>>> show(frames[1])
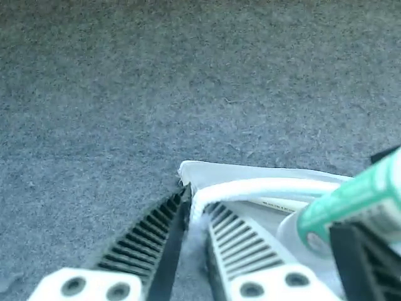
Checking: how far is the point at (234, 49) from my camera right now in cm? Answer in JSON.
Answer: {"result_cm": 35.4}
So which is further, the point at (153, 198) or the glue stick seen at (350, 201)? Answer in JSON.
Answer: {"result": "point at (153, 198)"}
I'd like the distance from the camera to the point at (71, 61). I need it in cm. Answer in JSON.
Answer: {"result_cm": 35.8}
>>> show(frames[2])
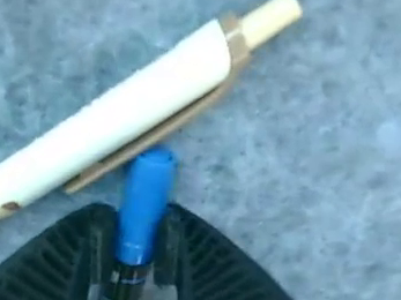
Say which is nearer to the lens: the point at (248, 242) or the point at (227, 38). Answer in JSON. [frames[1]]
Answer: {"result": "point at (248, 242)"}
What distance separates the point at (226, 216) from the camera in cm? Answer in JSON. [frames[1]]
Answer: {"result_cm": 11.1}
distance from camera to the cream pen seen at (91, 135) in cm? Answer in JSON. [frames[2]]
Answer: {"result_cm": 9.9}
